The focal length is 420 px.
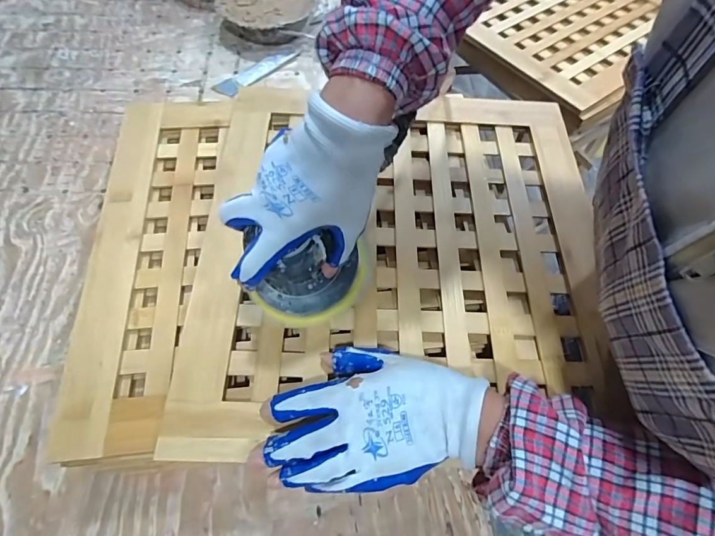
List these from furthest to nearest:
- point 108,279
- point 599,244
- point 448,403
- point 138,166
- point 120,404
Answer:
point 138,166, point 108,279, point 120,404, point 448,403, point 599,244

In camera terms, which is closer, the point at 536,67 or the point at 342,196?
the point at 342,196

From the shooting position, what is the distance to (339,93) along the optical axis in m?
0.273

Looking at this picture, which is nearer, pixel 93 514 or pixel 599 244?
pixel 599 244

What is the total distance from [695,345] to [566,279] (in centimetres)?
24.5

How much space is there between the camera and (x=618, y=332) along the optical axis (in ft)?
0.799

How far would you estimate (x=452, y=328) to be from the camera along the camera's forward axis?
38.8cm

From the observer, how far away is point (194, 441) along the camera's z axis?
1.074ft

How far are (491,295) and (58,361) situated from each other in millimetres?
460

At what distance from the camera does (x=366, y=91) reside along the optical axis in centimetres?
26.6

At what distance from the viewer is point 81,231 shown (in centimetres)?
52.5

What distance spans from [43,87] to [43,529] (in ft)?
2.017

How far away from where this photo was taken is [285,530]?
1.260 ft

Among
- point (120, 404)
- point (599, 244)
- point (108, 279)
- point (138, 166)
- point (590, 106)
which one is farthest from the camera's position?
point (590, 106)

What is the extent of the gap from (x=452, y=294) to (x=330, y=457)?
0.613ft

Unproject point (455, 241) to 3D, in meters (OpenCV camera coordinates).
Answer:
(0.102, -0.027, 0.430)

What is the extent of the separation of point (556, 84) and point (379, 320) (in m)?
0.585

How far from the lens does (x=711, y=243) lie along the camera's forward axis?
16.3 cm

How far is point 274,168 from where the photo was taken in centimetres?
29.6

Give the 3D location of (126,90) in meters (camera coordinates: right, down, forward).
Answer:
(-0.362, -0.278, 0.651)

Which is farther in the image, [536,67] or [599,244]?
[536,67]

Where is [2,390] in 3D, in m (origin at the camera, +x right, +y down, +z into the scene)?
(-0.364, 0.125, 0.427)

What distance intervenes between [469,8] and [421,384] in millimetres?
260
